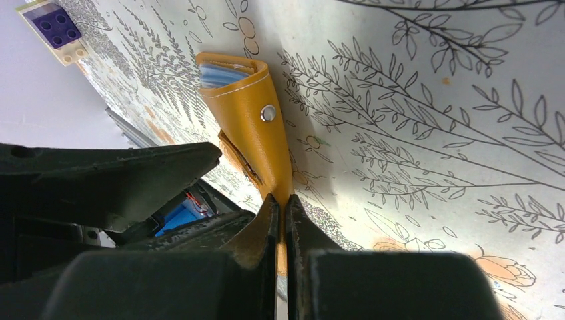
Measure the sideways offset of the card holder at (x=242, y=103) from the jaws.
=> 1.6 cm left
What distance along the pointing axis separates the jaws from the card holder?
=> 0.8 cm
